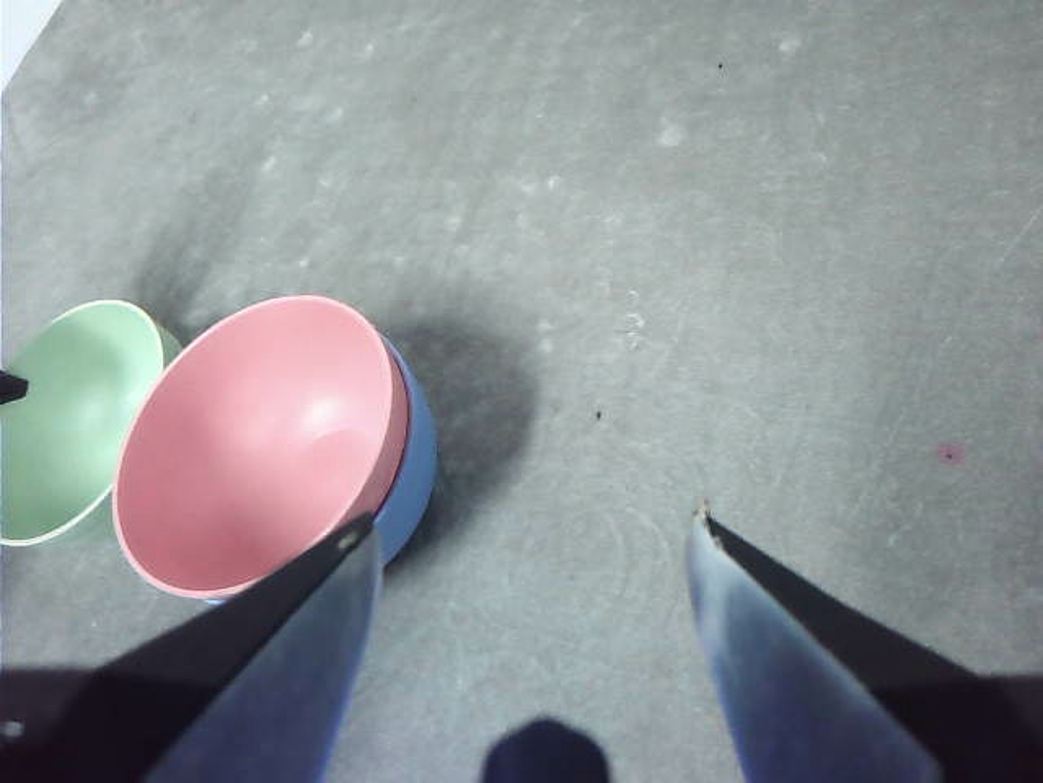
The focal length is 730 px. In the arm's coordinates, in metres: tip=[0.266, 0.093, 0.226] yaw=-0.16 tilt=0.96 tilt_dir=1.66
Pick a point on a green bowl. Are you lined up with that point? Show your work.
Green bowl: at (92, 366)
Where the gripper would land, going straight down: (694, 705)
Offset right in the image ≈ -0.353 m
Offset up in the image ≈ 0.206 m
Image right, in the arm's axes = (cos(yaw), sin(yaw)) = (cos(-0.16), sin(-0.16)) = (0.987, -0.159)
Image up, in the arm's axes = (-sin(yaw), cos(yaw)) = (0.159, 0.987)
Move = offset right × image right + offset up × image up = -0.353 × (0.987, -0.159) + 0.206 × (0.159, 0.987) = (-0.316, 0.259) m
Target = tip + move = (0.266, 0.093) + (-0.316, 0.259) = (-0.050, 0.352) m
Distance to move = √((-0.316)² + 0.259²) = 0.409 m
Lined up (within 0.02 m)? 0.409 ≥ 0.02, so no
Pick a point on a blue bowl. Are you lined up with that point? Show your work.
Blue bowl: at (396, 521)
Where the gripper would land, going straight down: (694, 705)
Offset right in the image ≈ -0.110 m
Offset up in the image ≈ 0.067 m
Image right, in the arm's axes = (cos(yaw), sin(yaw)) = (cos(-0.16), sin(-0.16)) = (0.987, -0.159)
Image up, in the arm's axes = (-sin(yaw), cos(yaw)) = (0.159, 0.987)
Move = offset right × image right + offset up × image up = -0.110 × (0.987, -0.159) + 0.067 × (0.159, 0.987) = (-0.098, 0.084) m
Target = tip + move = (0.266, 0.093) + (-0.098, 0.084) = (0.168, 0.177) m
Distance to move = √((-0.098)² + 0.084²) = 0.129 m
Lined up (within 0.02 m)? 0.129 ≥ 0.02, so no
